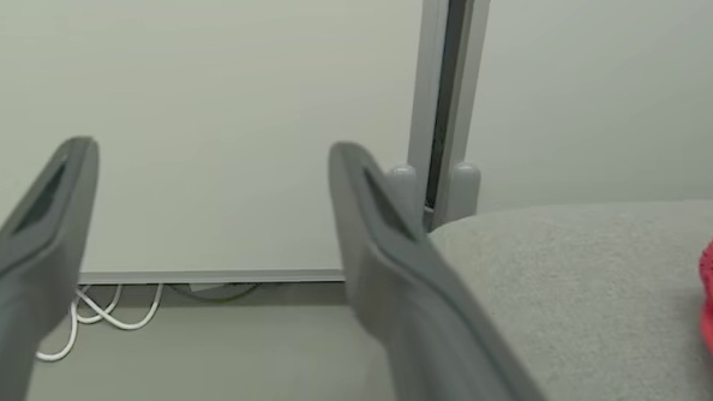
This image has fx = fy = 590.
For the spot at pixel (545, 281) and the spot at pixel (177, 18), which is farther from the camera? Answer in a sentence.

In terms of distance to the camera, between the spot at pixel (545, 281) and the spot at pixel (177, 18) the larger belongs to the spot at pixel (177, 18).

depth from camera for the spot at pixel (349, 381)
(in inches) Answer in a sentence.

The camera sees the spot at pixel (349, 381) at a depth of 31.5 inches.

How much distance separates the camera from the spot at pixel (599, 178) (inches)? Answer in a sentence.

From the viewpoint of this photo, the spot at pixel (599, 178) is 33.8 inches away.

